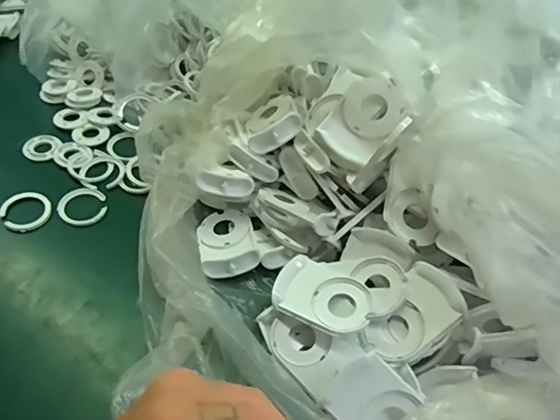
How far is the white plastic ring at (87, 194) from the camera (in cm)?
53.0
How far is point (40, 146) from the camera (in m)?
0.587
